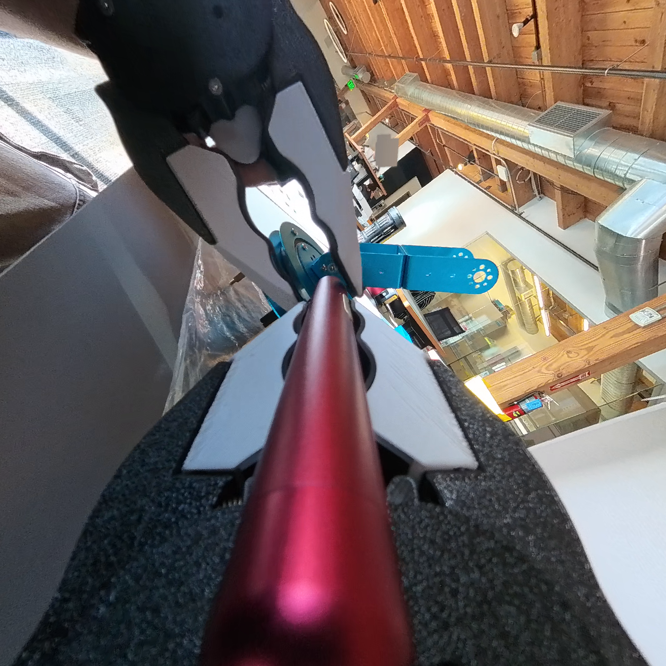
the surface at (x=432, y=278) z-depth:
0.202 m
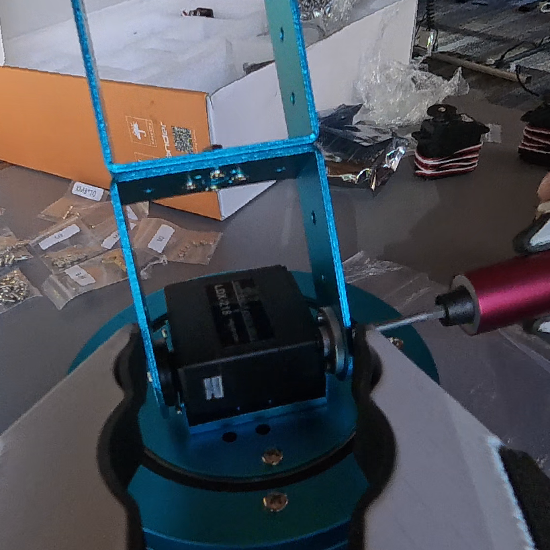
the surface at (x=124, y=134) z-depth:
0.418 m
